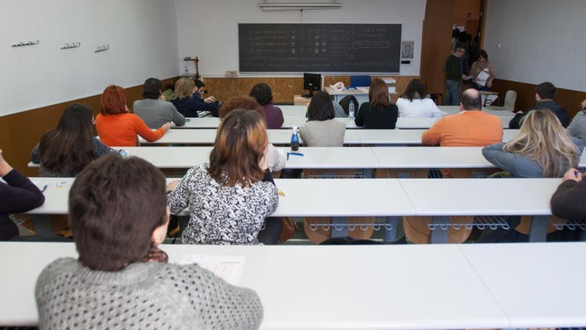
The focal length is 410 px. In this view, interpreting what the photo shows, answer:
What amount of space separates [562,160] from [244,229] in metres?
2.15

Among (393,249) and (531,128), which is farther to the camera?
(531,128)

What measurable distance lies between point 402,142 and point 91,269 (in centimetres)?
338

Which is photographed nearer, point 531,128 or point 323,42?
point 531,128

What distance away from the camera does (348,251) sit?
1695 millimetres

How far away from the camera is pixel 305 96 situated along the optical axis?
7.70 metres

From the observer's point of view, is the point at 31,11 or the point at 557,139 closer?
the point at 557,139

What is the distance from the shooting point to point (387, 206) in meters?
2.18

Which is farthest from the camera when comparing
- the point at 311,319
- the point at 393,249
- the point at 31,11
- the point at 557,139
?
the point at 31,11

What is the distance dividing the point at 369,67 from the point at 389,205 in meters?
7.95

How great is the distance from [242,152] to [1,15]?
3516mm

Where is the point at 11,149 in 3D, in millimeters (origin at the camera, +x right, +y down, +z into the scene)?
(-2822, -160, 4141)

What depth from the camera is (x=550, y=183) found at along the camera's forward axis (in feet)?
8.43

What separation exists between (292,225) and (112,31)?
16.8 feet

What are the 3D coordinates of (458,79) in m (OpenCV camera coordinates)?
(3.42, -1.76, 8.52)

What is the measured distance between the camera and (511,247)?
68.2 inches

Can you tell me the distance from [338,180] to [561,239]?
57.6 inches

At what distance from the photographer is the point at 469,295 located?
1.40 m

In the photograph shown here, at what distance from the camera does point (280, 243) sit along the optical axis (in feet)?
9.00

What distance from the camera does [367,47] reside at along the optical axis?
31.2 feet

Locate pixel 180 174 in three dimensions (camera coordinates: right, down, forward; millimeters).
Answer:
(-974, 80, 3562)

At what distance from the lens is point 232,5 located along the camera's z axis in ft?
30.5

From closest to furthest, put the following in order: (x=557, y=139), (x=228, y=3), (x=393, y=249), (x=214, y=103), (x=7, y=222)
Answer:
(x=393, y=249)
(x=7, y=222)
(x=557, y=139)
(x=214, y=103)
(x=228, y=3)
